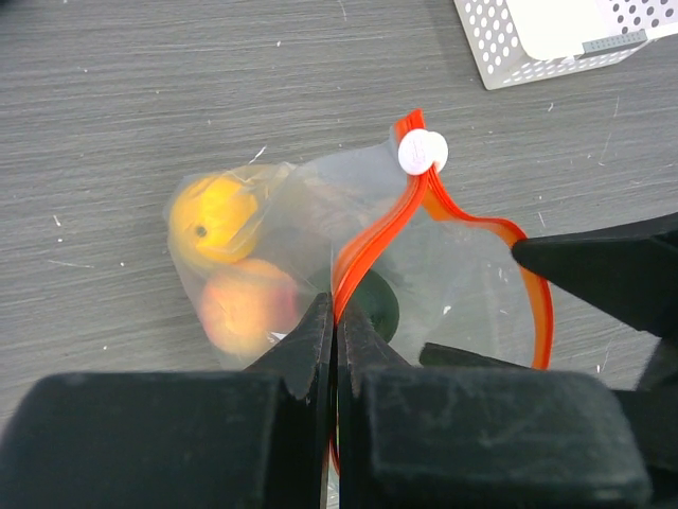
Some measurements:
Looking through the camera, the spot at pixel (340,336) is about 0.10 meters away.
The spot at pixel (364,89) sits 0.44 meters from the camera.
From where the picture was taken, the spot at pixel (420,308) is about 0.41 meters away.
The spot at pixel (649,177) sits 0.49 meters from the camera.
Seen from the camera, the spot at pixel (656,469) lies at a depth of 0.09 meters.
